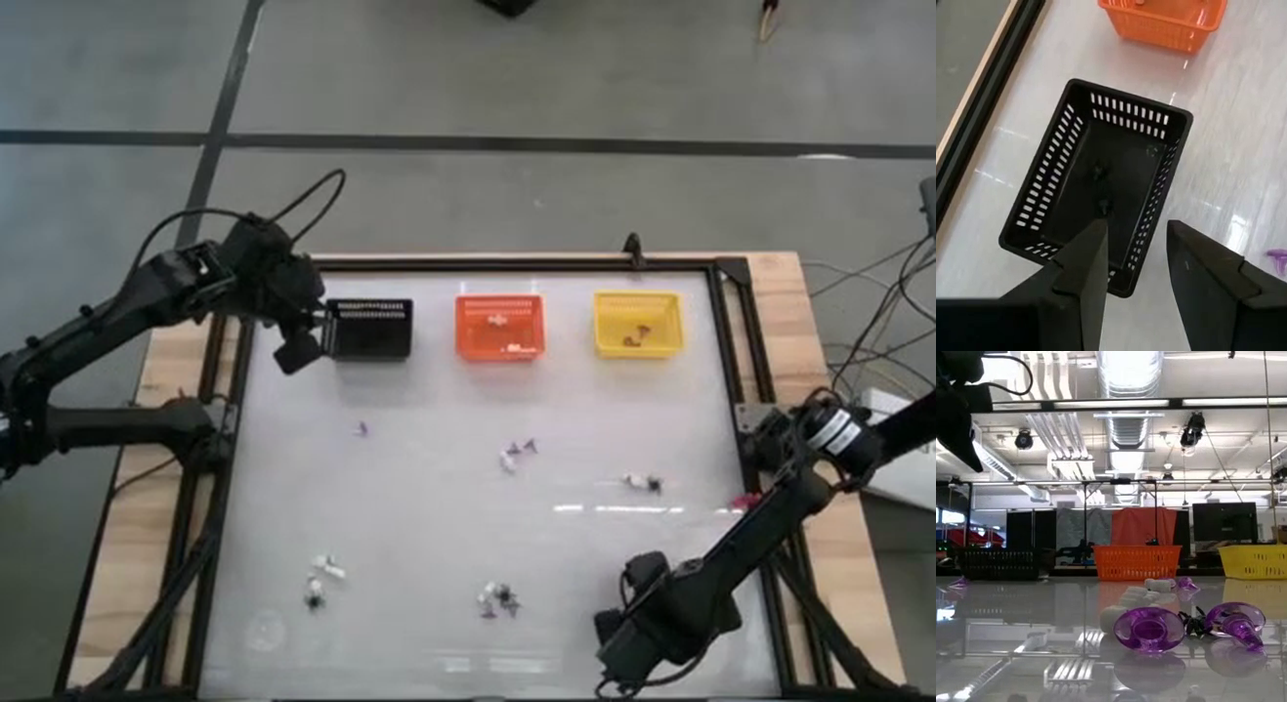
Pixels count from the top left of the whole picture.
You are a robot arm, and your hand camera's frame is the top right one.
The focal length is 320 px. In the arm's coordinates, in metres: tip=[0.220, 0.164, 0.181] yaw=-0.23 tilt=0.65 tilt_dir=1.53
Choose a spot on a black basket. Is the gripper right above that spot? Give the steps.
Black basket: pixel (1102, 180)
Spot straight below the gripper: (1148, 253)
Offset right in the image ~ -0.043 m
Offset up in the image ~ 0.071 m
Image right, in the arm's axes = (cos(yaw), sin(yaw)) = (cos(-0.23), sin(-0.23)) = (0.974, -0.228)
Image up, in the arm's axes = (-sin(yaw), cos(yaw)) = (0.228, 0.974)
Move = offset right * image right + offset up * image up = -0.043 * (0.974, -0.228) + 0.071 * (0.228, 0.974) = (-0.026, 0.079) m
Target = tip + move = (0.220, 0.164) + (-0.026, 0.079) = (0.194, 0.243) m
Distance to move = sqrt((-0.026)**2 + 0.079**2) = 0.083 m
Lined up (within 0.02 m)? 0.083 >= 0.02, so no
